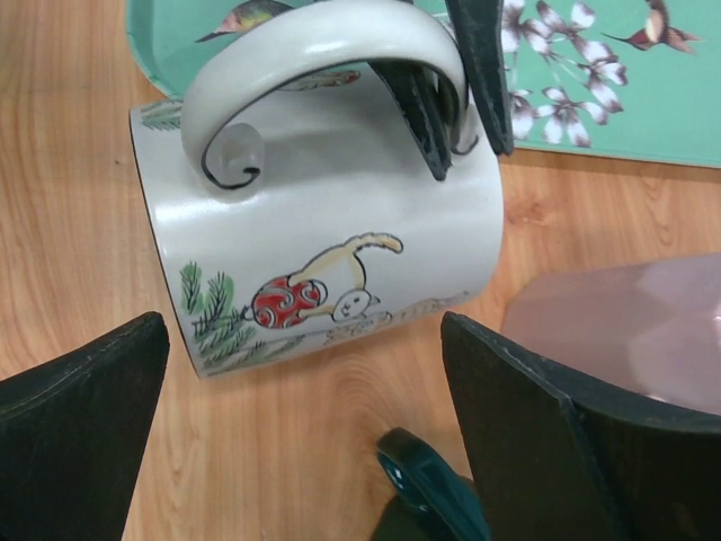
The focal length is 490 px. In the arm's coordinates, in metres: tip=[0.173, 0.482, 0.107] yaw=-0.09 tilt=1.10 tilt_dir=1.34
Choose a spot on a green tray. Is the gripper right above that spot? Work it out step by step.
Green tray: pixel (664, 96)
Spot straight below the gripper: (290, 326)
Error right in the picture ≈ 0.268 m
Error up in the picture ≈ 0.161 m
Picture right, in the arm's axes = (cos(yaw), sin(yaw)) = (cos(-0.09), sin(-0.09)) = (0.996, -0.090)
Picture up, in the arm's axes = (-sin(yaw), cos(yaw)) = (0.090, 0.996)
Move = error right · picture right + error up · picture up = 0.268 · (0.996, -0.090) + 0.161 · (0.090, 0.996) = (0.281, 0.136) m
New position = tip + move = (0.173, 0.482) + (0.281, 0.136) = (0.454, 0.618) m
Length of the move = √(0.281² + 0.136²) = 0.312 m
Lined up (within 0.02 m)? 0.312 ≥ 0.02, so no
